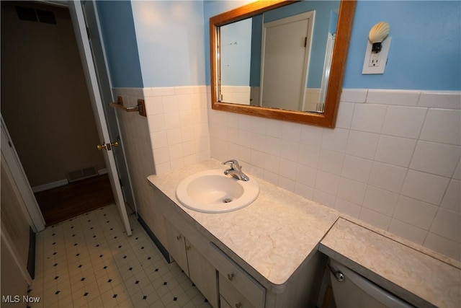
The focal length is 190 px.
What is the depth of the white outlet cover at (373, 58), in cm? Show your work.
Opposite edges: (388, 36), (380, 74)
True size ≈ 13.5 cm
Apparent size = √((388 − 380)² + (74 − 36)²) = 39 px
Distance from the camera = focal length × true size ÷ apparent size = 190 × 13.5 ÷ 39 = 65.8 cm
